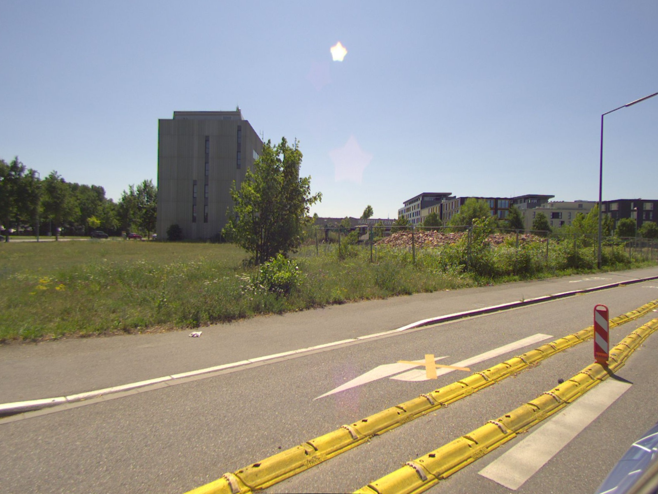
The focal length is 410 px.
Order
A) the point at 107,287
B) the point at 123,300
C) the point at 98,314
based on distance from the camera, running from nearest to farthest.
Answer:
the point at 98,314
the point at 123,300
the point at 107,287

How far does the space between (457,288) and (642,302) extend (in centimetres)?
459

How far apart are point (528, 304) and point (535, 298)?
2.84 feet

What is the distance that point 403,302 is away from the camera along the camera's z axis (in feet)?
31.6

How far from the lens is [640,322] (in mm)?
8137

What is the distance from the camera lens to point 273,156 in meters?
17.1

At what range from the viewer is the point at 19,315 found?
605cm

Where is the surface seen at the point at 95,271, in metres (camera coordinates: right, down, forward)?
(-5.71, 0.58, 9.81)

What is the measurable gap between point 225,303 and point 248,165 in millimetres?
10041

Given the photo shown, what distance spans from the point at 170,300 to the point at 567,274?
17.8 metres

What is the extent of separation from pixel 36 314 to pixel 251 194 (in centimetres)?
1080

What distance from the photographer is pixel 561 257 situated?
20126 mm

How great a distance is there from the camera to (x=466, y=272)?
13.7 m

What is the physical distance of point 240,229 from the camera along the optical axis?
1618 centimetres

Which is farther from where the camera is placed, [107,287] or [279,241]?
[279,241]

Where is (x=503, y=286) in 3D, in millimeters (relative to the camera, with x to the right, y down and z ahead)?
(5672, 1228, 13510)

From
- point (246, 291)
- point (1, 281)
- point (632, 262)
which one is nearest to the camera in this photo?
point (246, 291)

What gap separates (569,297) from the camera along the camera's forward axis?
11990mm

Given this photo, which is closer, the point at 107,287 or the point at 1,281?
the point at 107,287

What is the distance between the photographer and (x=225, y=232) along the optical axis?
51.9 feet

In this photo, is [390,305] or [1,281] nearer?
[390,305]

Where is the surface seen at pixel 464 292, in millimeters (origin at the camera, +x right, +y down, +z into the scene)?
(3808, 1234, 11584)

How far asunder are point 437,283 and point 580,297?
3.93m
